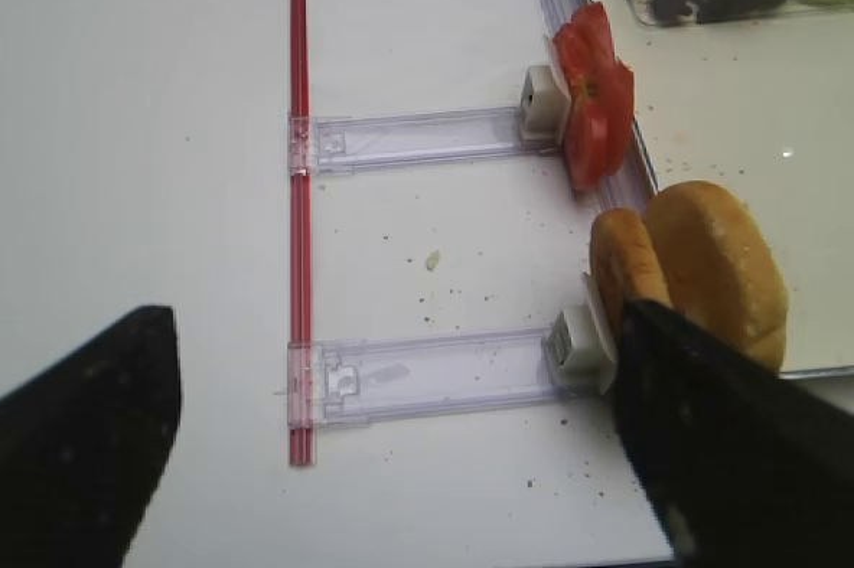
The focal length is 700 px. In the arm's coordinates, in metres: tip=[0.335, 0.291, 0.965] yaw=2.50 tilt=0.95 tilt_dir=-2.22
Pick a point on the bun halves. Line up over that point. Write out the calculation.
Bun halves: pixel (690, 274)
Where the gripper would land: (392, 532)
Offset right in the picture ≈ 0.119 m
Offset up in the picture ≈ 0.081 m
Picture right, in the arm's axes = (cos(yaw), sin(yaw)) = (cos(2.50), sin(2.50)) = (-0.801, 0.598)
Picture up, in the arm's axes = (-sin(yaw), cos(yaw)) = (-0.598, -0.801)
Move = offset right × picture right + offset up × picture up = 0.119 × (-0.801, 0.598) + 0.081 × (-0.598, -0.801) = (-0.144, 0.006) m
New position = tip + move = (0.335, 0.291) + (-0.144, 0.006) = (0.191, 0.297) m
Length of the move = √((-0.144)² + 0.006²) = 0.144 m
Already lined up (within 0.02 m)? 0.144 ≥ 0.02, so no
